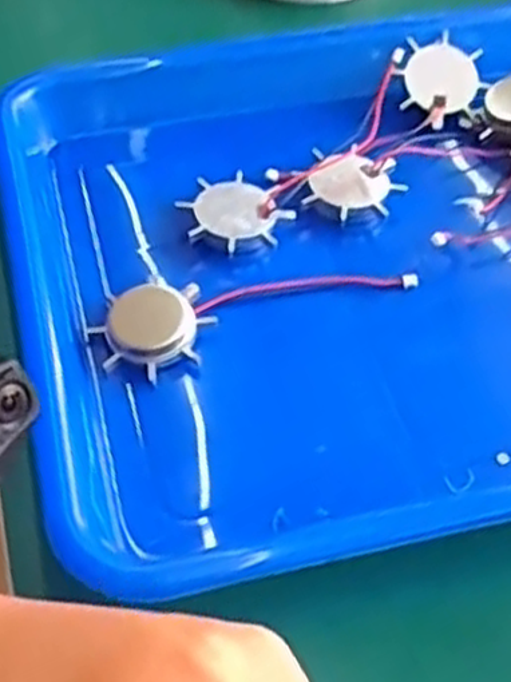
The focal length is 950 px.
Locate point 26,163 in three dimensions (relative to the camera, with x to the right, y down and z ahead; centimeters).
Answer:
(-10.1, -7.8, 41.7)

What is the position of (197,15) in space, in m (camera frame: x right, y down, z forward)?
(-0.034, -0.186, 0.548)

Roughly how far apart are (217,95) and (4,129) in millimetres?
95

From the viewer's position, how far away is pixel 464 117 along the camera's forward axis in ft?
1.415

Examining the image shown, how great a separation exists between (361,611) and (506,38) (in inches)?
11.89

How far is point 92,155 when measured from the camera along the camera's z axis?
426 mm

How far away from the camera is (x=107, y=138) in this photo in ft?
1.386

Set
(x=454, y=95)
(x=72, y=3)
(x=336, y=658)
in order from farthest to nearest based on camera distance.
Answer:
(x=72, y=3) → (x=454, y=95) → (x=336, y=658)

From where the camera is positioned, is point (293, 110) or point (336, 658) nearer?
point (336, 658)

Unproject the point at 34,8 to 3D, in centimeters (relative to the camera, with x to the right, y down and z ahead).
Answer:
(-12.1, -18.1, 51.6)

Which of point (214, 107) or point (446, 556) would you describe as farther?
point (214, 107)

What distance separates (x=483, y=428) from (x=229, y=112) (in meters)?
0.181

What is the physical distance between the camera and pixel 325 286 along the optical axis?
369 millimetres

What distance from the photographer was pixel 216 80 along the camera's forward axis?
42.5cm

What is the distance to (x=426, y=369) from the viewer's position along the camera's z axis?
371 mm

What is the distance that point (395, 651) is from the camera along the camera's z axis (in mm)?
273

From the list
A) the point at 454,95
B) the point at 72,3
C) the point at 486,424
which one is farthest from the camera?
the point at 72,3

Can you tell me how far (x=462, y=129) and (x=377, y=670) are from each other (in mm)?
253

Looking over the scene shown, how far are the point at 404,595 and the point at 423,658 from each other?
18 millimetres

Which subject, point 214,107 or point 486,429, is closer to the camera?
point 486,429

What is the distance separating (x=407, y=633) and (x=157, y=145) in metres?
0.250

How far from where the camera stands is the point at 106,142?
42.4cm

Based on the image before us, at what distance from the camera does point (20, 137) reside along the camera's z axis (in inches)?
16.11
